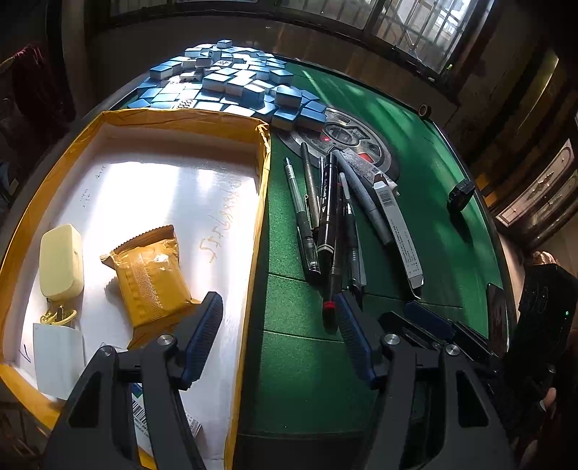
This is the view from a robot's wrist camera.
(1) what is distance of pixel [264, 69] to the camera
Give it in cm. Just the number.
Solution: 34.1
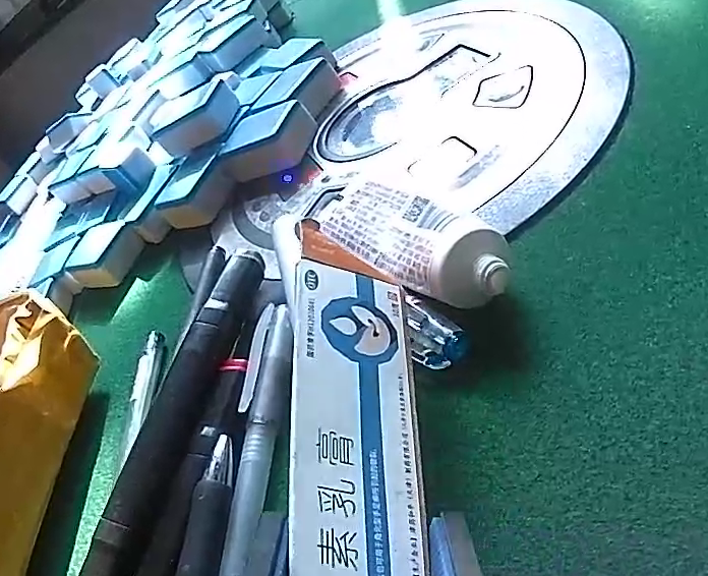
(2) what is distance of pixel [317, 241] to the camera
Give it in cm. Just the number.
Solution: 16.2
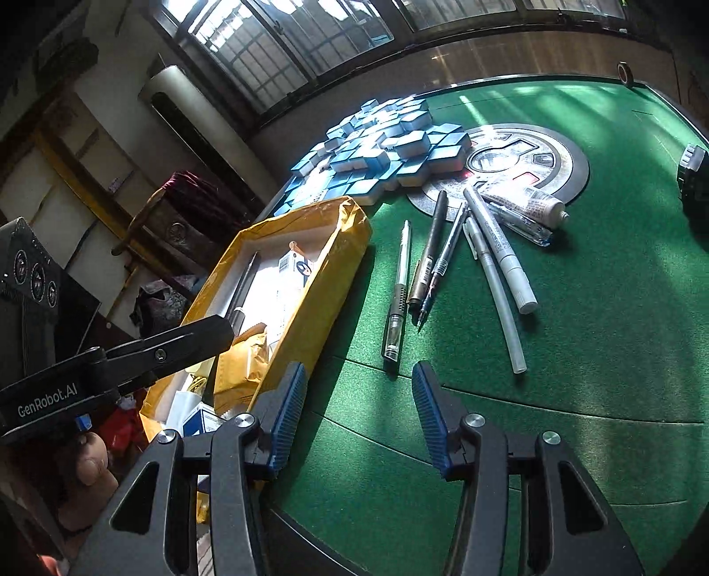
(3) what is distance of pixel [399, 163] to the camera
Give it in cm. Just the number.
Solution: 31.6
